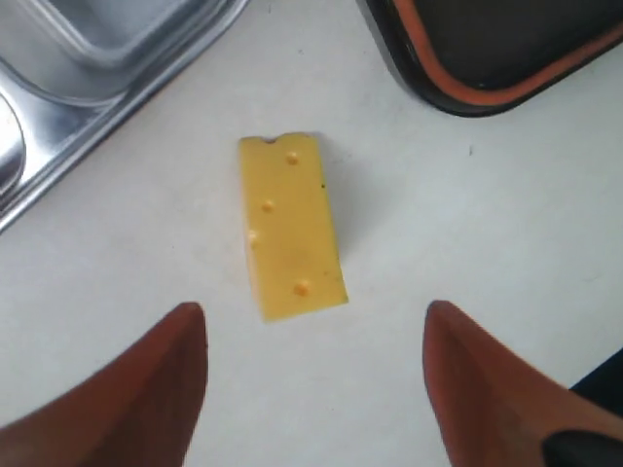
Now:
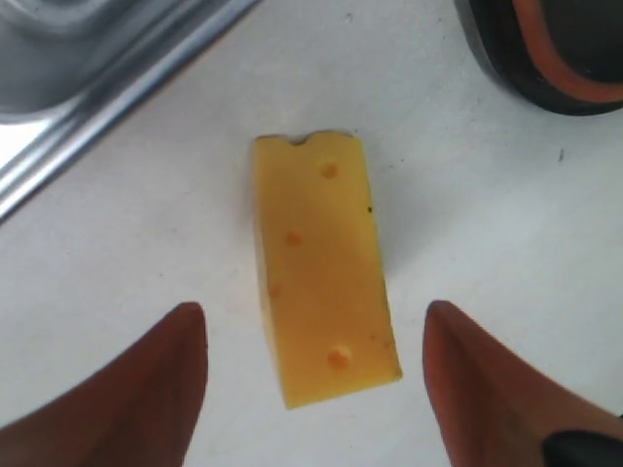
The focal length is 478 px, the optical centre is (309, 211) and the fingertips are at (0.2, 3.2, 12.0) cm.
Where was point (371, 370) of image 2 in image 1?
[325, 296]
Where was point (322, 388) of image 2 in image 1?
[290, 309]
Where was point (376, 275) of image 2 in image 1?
[329, 231]
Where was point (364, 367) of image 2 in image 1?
[320, 294]
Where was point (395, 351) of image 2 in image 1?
[343, 284]
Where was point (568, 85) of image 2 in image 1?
[457, 92]
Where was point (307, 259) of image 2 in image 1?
[277, 220]
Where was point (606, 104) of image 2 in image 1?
[494, 107]
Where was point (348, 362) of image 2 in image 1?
[308, 291]
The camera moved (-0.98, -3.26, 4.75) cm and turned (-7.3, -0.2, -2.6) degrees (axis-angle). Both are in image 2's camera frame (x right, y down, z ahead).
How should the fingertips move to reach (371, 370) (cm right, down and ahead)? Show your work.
Match in image 1: (325, 296)
Lens distortion: small
With the camera's turn undone = (325, 296) rotated by (7.3, 0.2, 2.6) degrees = (324, 235)
Shift in y = 235 - 370 = -135 px
Pixels from centre = 235 - 211 = 24 px
Depth = (focal length * move down - pixels from centre * move ahead) / shift = (478 * (-3.26) - 24 * 4.75) / (-135) = (-1558.28 - 114) / (-135) = -1672.28 / (-135) = 12.4 cm
Right of the camera = (x - centre x) * depth / focal length = (371 - 309) * 12.4 / 478 = 1.6 cm
Down from the camera = (y - centre y) * depth / focal length = (370 - 211) * 12.4 / 478 = 4.1 cm
Offset = (right, down, depth) - fingertips = (1.6, 4.1, 12.4) - (0.2, 3.2, 12.0) = (1.4, 0.9, 0.4) cm
Between the fingers? yes
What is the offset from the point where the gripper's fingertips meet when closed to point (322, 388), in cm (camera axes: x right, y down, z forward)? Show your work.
Match in image 1: (290, 309)
Lens distortion: small
With the camera's turn undone = (290, 309) rotated by (7.3, 0.2, 2.6) degrees = (289, 246)
Shift in y = 246 - 388 = -142 px
Pixels from centre = 246 - 211 = 35 px
Depth = (focal length * move down - pixels from centre * move ahead) / shift = (478 * (-3.26) - 35 * 4.75) / (-142) = (-1558.28 - 166.25) / (-142) = -1724.53 / (-142) = 12.1 cm
Right of the camera = (x - centre x) * depth / focal length = (322 - 309) * 12.1 / 478 = 0.3 cm
Down from the camera = (y - centre y) * depth / focal length = (388 - 211) * 12.1 / 478 = 4.5 cm
Offset = (right, down, depth) - fingertips = (0.3, 4.5, 12.1) - (0.2, 3.2, 12.0) = (0.1, 1.3, 0.1) cm
Between the fingers? maybe
